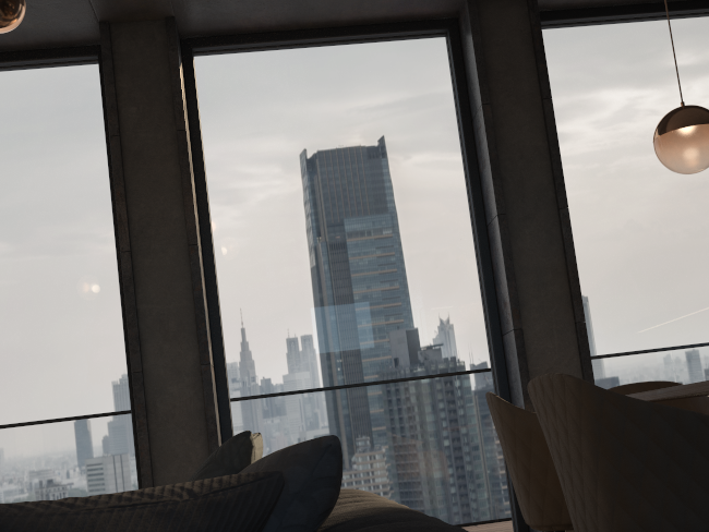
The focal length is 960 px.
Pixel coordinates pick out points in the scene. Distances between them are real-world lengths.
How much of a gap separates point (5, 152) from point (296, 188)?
60.3 inches

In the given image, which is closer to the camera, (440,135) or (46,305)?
(46,305)

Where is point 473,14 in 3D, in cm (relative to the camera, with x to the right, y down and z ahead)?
(63, -133, 519)

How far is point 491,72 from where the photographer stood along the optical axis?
5.17 meters

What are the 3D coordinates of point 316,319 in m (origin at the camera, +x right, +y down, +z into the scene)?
(-0.20, 0.29, 5.11)

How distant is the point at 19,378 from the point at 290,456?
3850mm

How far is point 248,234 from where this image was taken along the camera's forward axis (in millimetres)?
5170

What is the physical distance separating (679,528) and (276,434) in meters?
2.99

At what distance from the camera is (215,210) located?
518 centimetres

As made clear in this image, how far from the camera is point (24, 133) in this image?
519 centimetres

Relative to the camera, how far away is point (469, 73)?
5.30 metres

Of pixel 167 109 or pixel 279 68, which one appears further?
pixel 279 68

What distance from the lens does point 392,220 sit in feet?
17.2

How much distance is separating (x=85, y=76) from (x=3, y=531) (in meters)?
4.57

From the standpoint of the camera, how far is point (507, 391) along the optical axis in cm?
507

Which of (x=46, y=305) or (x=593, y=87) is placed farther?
(x=593, y=87)

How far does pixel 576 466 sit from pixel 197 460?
2.66m

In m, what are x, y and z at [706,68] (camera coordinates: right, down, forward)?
(2.01, -1.13, 5.56)

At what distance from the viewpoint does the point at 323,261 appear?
5173mm

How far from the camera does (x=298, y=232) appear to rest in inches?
204

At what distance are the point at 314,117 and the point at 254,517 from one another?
13.6 ft
